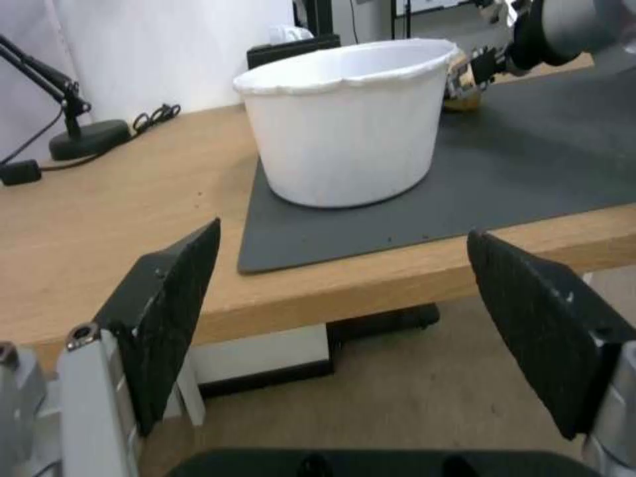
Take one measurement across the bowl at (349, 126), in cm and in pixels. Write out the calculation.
True size ≈ 17.6 cm
Edge pixels: (256, 143), (440, 110)
Size in the image = √((440 - 256)² + (143 - 110)²) = 187 px
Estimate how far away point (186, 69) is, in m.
0.78
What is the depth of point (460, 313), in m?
1.32
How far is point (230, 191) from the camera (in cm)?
38.3
